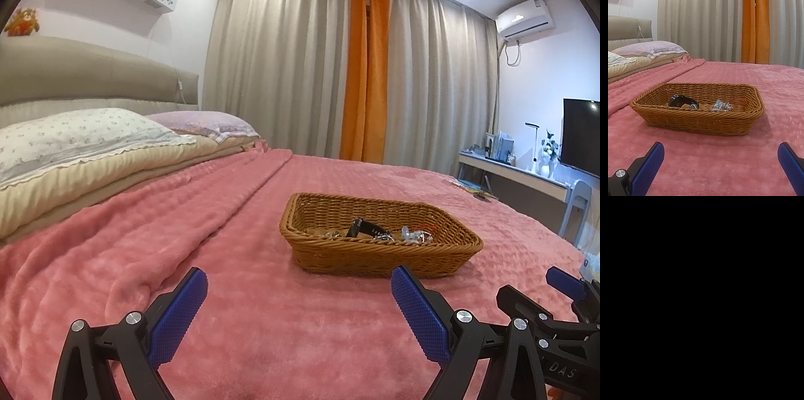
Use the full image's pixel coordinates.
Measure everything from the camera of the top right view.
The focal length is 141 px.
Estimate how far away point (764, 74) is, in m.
0.876
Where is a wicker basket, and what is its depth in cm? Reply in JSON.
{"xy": [697, 121], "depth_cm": 25.6}
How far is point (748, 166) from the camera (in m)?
0.197
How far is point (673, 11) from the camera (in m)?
1.797
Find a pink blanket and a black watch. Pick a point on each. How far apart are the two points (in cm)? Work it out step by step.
Pink blanket: pixel (802, 117), depth ≈ 33.2 cm
Black watch: pixel (680, 101), depth ≈ 31.8 cm
Difference across the image ≈ 31.4 cm
Depth difference = 33.2 − 31.8 = 1.4 cm
Total distance = √(difference across the image² + depth difference²) = √(31.4² + 1.4²) = 31.4 cm
